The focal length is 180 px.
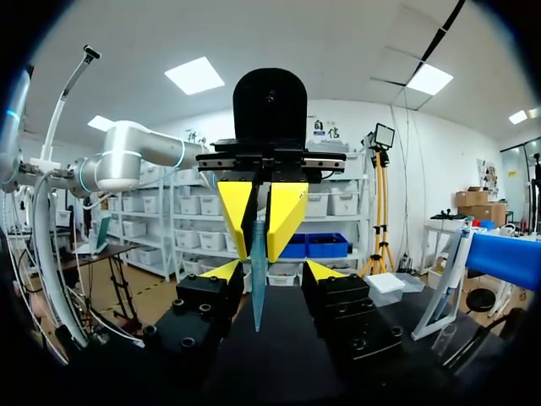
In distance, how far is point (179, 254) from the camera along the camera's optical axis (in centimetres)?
216.4

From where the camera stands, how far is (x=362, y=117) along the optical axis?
2232mm

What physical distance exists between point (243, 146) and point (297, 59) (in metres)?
2.053

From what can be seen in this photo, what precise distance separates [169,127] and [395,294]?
144.84 inches

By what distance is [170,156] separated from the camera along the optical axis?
47.3 centimetres

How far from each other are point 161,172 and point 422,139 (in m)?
4.010

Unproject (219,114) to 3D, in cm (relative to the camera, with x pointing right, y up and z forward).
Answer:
(-88.7, 134.0, 257.3)

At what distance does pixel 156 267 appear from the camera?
6.925ft

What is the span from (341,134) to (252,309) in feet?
7.890

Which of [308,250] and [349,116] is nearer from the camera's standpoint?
[308,250]

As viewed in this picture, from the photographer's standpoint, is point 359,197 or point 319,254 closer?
point 319,254

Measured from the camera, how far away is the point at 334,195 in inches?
66.16

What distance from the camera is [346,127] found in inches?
89.16

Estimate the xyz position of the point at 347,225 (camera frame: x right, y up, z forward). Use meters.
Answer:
(0.971, -0.372, 2.223)

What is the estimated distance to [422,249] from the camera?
6.524 ft

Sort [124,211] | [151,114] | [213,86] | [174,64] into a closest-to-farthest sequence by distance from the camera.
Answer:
1. [174,64]
2. [213,86]
3. [124,211]
4. [151,114]

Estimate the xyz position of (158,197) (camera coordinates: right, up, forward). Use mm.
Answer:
(-1619, 0, 2121)

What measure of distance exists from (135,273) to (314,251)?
265.4cm

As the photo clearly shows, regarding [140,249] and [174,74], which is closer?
[174,74]

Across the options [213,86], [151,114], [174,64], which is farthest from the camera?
[151,114]

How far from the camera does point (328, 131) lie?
7.543 feet

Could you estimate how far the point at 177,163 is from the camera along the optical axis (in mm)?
513

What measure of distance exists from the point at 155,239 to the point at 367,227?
3.046 metres
